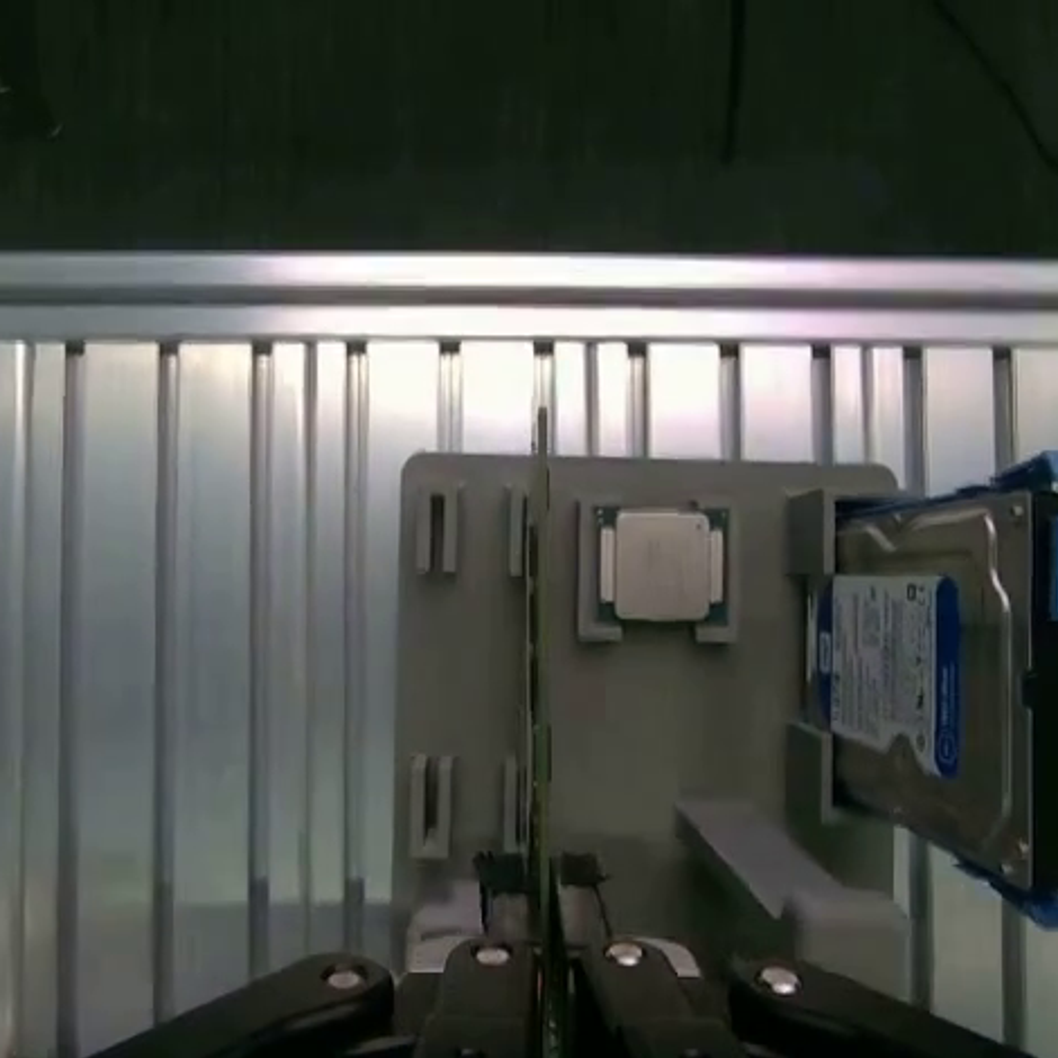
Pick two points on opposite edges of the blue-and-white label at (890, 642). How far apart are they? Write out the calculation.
Actual span ~ 5.6 cm
Opposite edges: (890, 575), (890, 748)
Span in the image = 748 - 575 = 173 px
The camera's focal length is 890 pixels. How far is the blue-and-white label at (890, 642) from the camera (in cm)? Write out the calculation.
Depth = focal length * actual span / span in the image = 890 * 5.6 / 173 = 28.8 cm
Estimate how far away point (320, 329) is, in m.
0.37
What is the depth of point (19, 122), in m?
1.17
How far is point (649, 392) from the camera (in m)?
0.38
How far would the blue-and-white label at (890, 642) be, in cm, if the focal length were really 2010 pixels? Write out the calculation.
Depth = focal length * actual span / span in the image = 2010 * 5.6 / 173 = 65.1 cm
